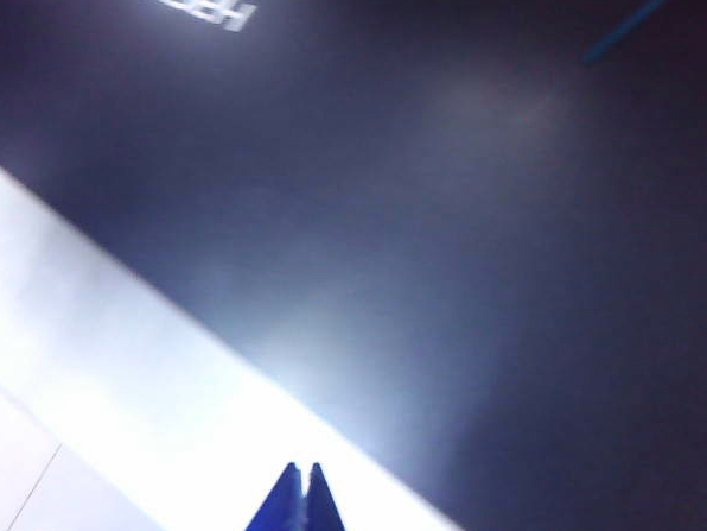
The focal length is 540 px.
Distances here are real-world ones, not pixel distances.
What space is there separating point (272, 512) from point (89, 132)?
147 millimetres

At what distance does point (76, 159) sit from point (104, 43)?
0.146 ft

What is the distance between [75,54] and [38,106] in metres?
0.023

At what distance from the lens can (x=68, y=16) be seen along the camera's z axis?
0.200 meters

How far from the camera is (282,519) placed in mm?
81

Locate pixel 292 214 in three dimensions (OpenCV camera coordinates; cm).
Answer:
(-1.7, -1.4, 14.7)

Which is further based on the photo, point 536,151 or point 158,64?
point 158,64

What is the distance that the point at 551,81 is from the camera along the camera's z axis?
0.448ft

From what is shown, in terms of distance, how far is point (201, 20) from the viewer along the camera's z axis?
17.8 cm

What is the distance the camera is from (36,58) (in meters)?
0.198

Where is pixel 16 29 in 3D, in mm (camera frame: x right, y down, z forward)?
(-130, -91, 207)

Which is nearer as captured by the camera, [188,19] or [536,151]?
[536,151]

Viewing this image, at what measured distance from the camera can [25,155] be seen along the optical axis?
0.612 feet

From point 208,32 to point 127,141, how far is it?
44mm

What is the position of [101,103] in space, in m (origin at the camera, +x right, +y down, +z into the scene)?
(-0.085, -0.054, 0.181)

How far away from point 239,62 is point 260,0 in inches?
0.89

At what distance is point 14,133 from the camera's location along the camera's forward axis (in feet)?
0.627

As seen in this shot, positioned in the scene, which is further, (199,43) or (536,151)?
(199,43)

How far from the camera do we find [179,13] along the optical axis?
0.596 ft

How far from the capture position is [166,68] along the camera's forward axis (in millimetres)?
177

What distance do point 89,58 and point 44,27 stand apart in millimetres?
31
